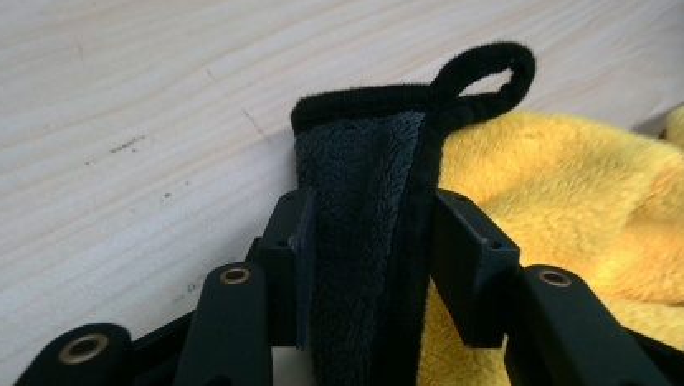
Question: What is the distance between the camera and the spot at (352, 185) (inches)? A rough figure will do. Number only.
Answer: 4

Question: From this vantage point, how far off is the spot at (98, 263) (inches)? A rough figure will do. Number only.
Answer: 4

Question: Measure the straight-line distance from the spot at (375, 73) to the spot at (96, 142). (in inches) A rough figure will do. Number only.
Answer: 5

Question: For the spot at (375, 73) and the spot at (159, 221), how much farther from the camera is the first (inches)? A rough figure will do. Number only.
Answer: 2

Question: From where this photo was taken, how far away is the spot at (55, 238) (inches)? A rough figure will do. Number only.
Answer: 4

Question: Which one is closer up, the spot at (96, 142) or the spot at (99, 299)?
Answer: spot at (99, 299)

